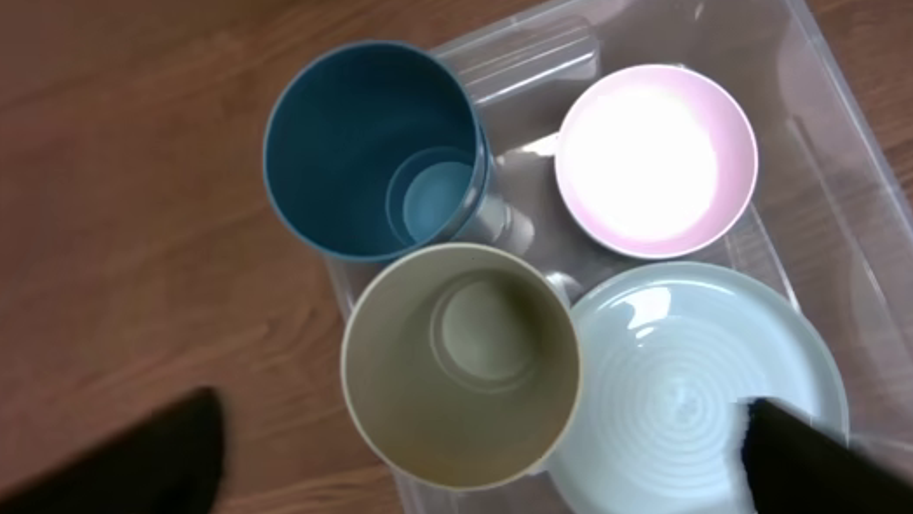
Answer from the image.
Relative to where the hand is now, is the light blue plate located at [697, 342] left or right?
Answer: Right
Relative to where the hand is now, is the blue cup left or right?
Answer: Left
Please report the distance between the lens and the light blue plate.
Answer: Approximately 0.378 m
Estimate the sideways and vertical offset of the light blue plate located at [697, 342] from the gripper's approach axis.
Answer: 0.140 m right, then 0.170 m down
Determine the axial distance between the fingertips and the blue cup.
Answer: Approximately 0.241 m
